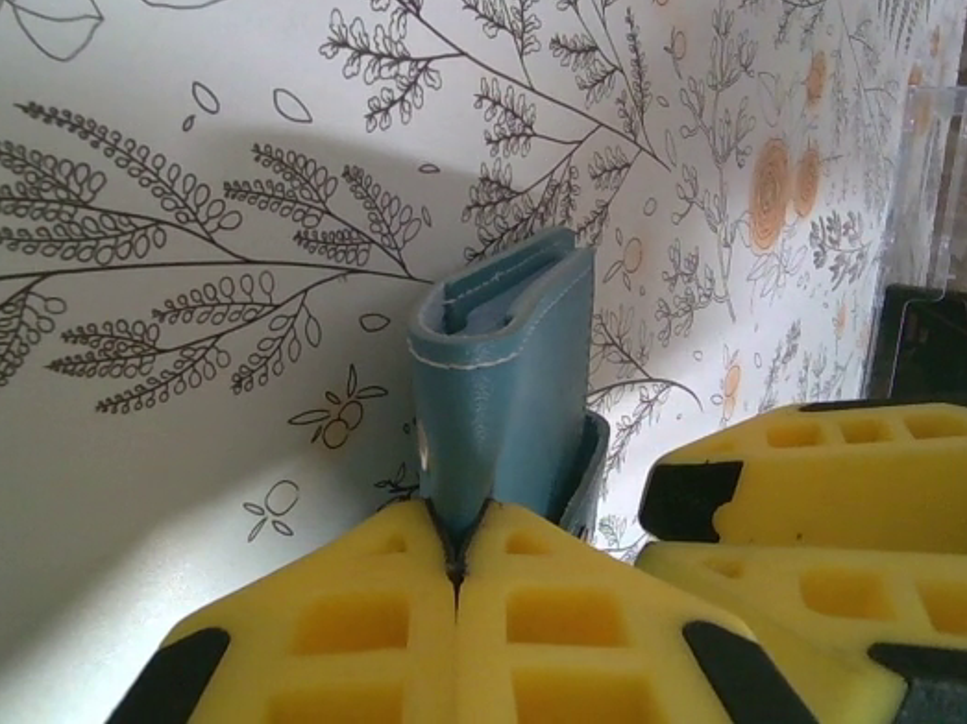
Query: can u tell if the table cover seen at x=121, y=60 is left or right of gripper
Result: left
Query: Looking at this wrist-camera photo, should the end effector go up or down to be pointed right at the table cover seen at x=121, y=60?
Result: up
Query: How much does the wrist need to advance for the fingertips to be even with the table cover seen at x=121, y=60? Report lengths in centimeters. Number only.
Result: 1.6
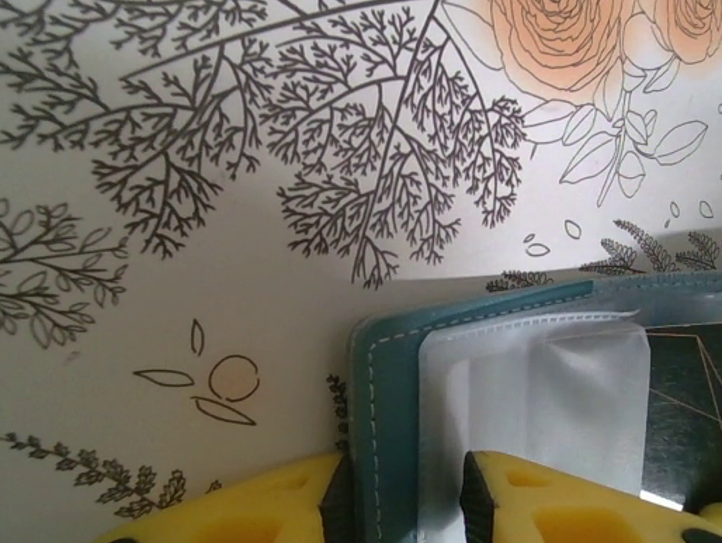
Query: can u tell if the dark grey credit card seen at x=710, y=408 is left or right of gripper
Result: right
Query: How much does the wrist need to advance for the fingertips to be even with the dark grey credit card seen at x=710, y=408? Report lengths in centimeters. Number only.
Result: 2.5
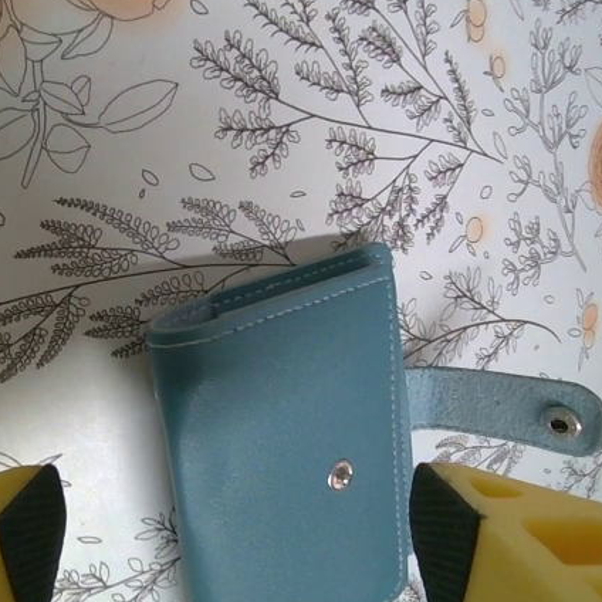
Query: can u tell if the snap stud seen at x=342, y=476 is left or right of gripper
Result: right
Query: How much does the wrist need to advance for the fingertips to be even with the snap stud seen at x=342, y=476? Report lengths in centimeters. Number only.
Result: 4.0
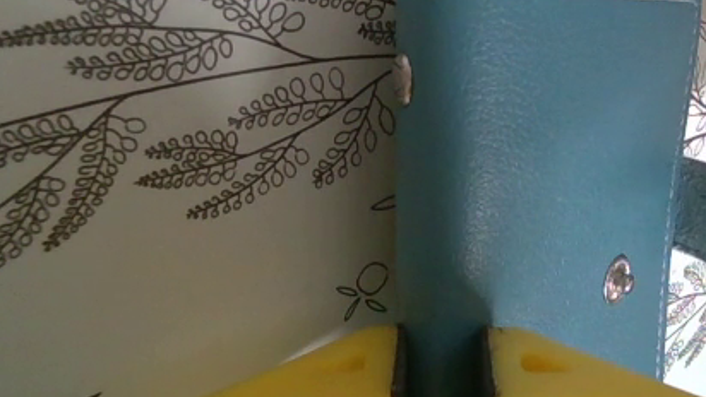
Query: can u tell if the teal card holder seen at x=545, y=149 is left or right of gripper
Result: right
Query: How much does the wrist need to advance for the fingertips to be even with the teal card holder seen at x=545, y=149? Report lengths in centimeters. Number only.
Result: 1.2
